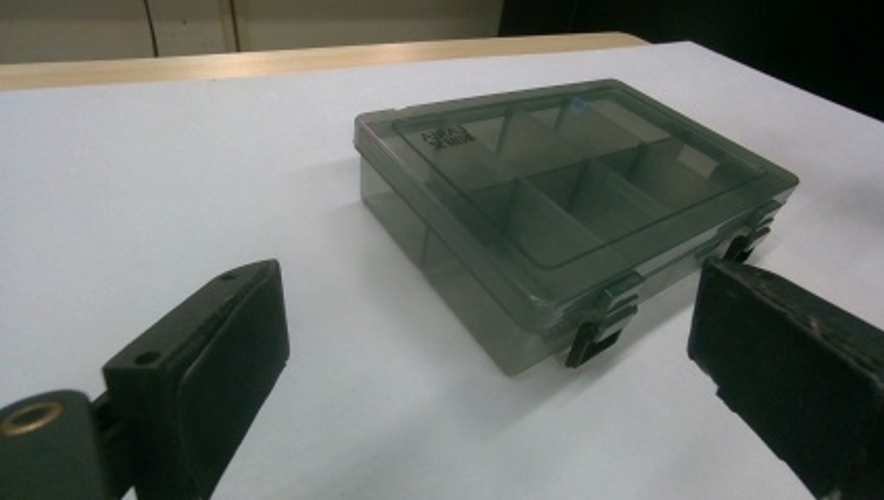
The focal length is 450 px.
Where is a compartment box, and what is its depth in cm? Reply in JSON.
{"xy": [499, 190], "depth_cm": 19.0}
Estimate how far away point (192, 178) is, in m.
0.233
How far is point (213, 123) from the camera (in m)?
0.274
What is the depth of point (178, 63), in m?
0.375
